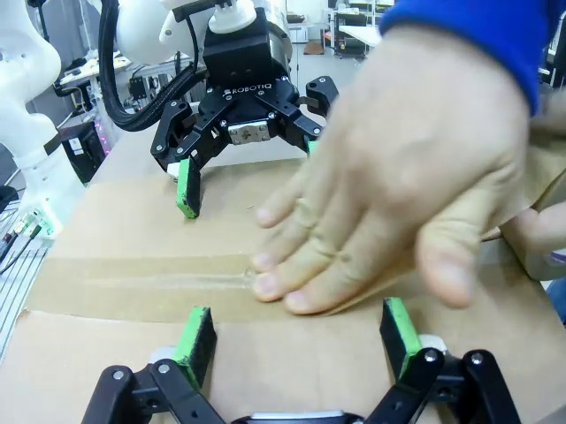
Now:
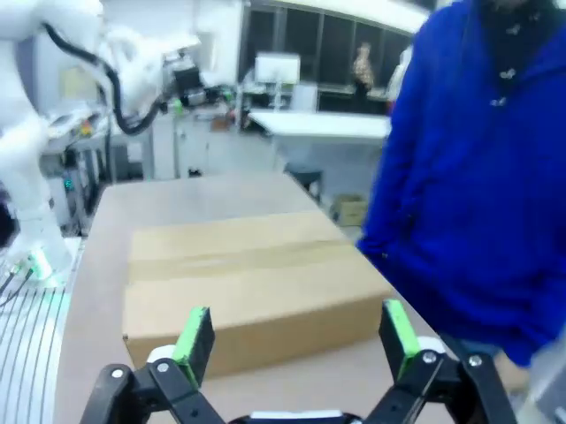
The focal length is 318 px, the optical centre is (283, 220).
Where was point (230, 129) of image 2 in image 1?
[325, 51]
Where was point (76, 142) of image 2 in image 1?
[140, 70]
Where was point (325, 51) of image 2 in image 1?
out of view
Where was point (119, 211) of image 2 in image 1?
[140, 145]
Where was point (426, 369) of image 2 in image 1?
on the gripper
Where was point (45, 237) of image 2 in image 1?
[49, 187]
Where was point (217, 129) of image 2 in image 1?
[312, 52]
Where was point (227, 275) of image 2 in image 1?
hidden
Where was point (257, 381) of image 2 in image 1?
out of view
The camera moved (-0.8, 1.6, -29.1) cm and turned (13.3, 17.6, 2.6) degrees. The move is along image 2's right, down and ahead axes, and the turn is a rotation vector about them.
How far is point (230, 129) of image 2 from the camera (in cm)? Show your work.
In image 1: (325, 51)
Lens distortion: too large to triangulate
Depth ≈ 494.5 cm
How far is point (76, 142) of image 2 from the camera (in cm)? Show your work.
In image 1: (140, 70)
Lens distortion: too large to triangulate
Depth ≈ 175.9 cm
